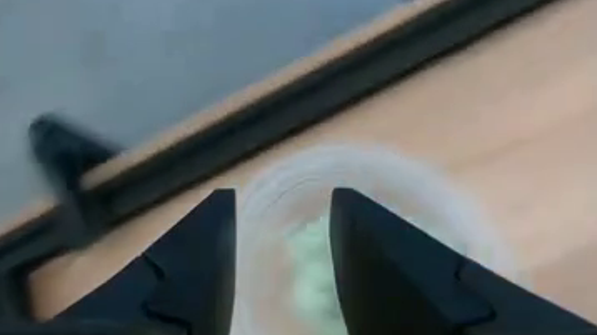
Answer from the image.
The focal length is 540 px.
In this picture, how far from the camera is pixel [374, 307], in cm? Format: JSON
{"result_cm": 9}
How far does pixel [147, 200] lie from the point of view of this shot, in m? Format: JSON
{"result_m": 0.28}
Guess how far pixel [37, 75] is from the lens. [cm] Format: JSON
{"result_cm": 136}
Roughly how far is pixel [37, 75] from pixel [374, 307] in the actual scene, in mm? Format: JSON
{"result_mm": 1490}
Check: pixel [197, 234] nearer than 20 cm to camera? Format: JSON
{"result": true}
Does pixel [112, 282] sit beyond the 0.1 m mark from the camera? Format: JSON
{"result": false}
